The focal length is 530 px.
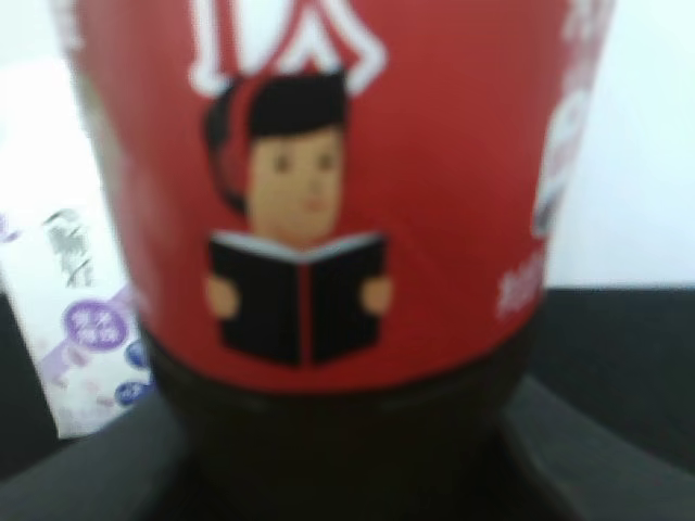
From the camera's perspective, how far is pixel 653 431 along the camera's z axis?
0.213 metres

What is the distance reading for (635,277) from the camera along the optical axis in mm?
324

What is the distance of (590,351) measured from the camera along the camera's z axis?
255 mm

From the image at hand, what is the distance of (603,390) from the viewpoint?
23.3 centimetres

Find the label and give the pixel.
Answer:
[326,186]

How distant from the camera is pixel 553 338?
0.264m

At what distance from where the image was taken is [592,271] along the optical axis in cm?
32.4

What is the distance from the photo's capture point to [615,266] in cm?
32.5
